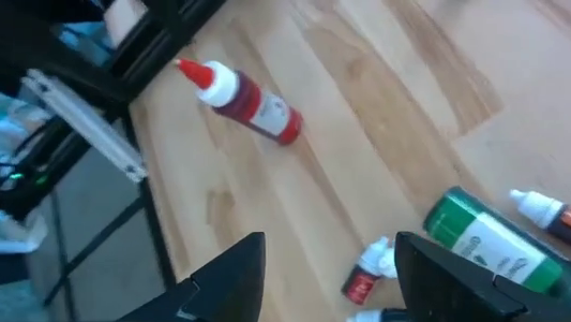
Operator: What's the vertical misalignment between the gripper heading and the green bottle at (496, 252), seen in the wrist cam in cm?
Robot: 3.7 cm down
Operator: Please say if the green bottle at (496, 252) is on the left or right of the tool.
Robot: Right
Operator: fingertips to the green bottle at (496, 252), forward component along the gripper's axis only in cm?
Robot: ~6.3 cm
